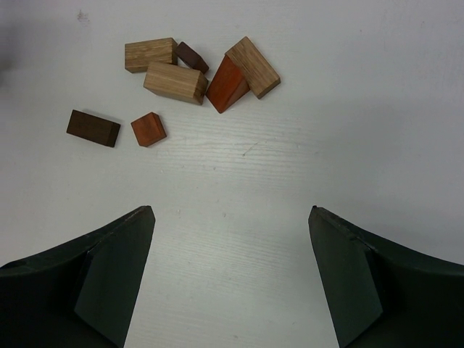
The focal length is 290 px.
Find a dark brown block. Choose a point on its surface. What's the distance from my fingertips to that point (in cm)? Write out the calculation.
Where the fingertips would meet: at (229, 212), depth ≈ 14.9 cm
Dark brown block: at (100, 130), depth ≈ 32.8 cm
Forward = object depth - fingertip depth = 32.8 - 14.9 = 17.9 cm
Right of the fingertips ≈ -14.9 cm
Down from the fingertips ≈ -6.9 cm
Straight-line distance = √(forward² + right² + down²) = √(17.9² + (-14.9)² + (-6.9)²) = 24.3 cm
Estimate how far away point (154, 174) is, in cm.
32.7
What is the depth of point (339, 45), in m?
0.29
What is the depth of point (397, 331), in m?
0.07
